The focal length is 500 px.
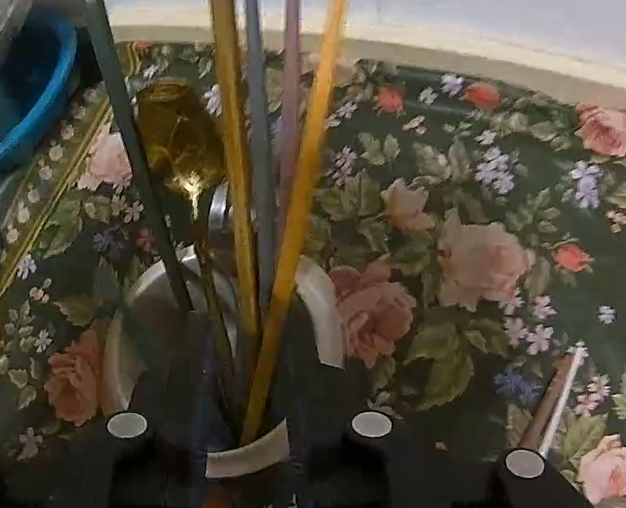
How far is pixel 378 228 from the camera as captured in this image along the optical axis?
0.954 feet

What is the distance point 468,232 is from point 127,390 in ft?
0.662

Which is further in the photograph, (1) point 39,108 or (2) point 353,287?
(1) point 39,108

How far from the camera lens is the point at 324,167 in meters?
0.314

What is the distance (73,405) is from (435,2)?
33.3 cm

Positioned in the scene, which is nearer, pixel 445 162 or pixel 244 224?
pixel 244 224

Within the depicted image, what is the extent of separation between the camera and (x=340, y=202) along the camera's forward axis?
30.2 cm

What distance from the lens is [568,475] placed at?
0.721 ft

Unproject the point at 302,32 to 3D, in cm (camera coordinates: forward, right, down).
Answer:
(31.7, -0.4, -15.0)

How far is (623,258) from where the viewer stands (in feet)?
0.854

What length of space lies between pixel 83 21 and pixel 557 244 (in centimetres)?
40.9

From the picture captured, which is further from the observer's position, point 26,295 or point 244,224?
point 26,295

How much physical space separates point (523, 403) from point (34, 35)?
1.519ft

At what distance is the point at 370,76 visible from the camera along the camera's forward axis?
0.323m

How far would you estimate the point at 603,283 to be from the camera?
0.842 ft

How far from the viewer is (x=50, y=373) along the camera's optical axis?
0.279 meters

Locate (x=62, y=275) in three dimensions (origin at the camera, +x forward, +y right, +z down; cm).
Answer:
(30.8, -16.9, 1.7)

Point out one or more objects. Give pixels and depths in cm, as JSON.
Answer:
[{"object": "gold spoon", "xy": [183, 141], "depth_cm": 16.6}]
